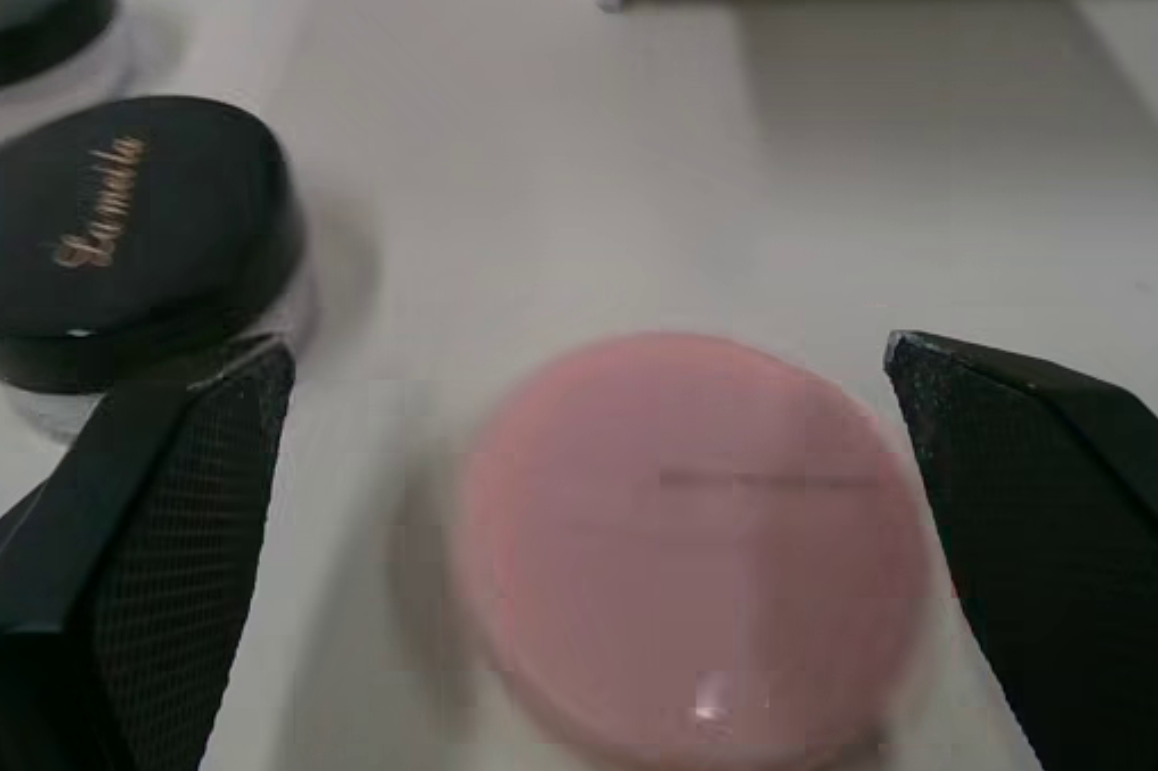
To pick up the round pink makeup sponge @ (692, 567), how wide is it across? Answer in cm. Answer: Best guess: 5.2 centimetres.
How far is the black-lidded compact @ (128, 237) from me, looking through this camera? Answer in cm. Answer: 12.1 centimetres.
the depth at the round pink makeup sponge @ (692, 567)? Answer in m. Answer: Roughly 0.099 metres from the viewpoint.
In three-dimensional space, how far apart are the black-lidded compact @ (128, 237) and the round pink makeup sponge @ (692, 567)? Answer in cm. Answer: It comes to 8.4 centimetres.
